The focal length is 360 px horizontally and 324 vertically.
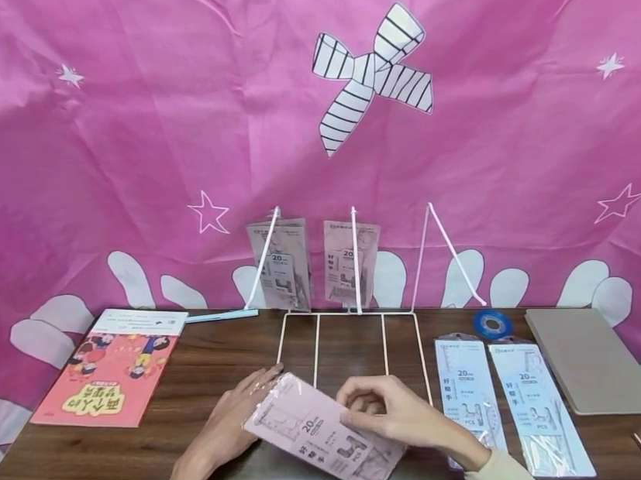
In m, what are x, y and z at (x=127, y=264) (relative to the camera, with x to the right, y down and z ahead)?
(-0.341, 0.048, 0.648)

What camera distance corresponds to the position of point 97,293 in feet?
2.203

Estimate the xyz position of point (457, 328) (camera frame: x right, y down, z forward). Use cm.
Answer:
(25.7, 18.3, 65.3)

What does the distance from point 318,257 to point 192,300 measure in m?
0.310

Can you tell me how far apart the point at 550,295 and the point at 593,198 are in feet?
0.840

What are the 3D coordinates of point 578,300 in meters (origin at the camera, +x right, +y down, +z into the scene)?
(0.499, 0.129, 0.664)

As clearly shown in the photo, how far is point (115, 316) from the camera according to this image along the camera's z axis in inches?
27.41

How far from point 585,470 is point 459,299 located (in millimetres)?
329

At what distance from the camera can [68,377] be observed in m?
0.604

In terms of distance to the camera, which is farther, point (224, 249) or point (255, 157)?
point (224, 249)

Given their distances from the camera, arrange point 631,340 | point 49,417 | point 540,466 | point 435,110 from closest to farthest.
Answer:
point 435,110 → point 540,466 → point 49,417 → point 631,340

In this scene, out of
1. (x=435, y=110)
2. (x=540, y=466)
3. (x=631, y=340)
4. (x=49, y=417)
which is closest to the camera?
(x=435, y=110)

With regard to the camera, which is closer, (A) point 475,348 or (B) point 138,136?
(B) point 138,136

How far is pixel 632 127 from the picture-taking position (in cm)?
43.2

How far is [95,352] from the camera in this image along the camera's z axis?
0.644 metres

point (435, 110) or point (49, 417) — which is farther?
point (49, 417)

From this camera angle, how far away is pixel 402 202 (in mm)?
551

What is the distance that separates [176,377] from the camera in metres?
0.602

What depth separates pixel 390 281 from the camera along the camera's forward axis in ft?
2.182

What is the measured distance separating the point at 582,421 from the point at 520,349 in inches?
5.43

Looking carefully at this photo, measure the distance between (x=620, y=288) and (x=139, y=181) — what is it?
0.802 meters

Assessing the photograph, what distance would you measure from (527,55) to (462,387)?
0.521 meters

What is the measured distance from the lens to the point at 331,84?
0.385 meters
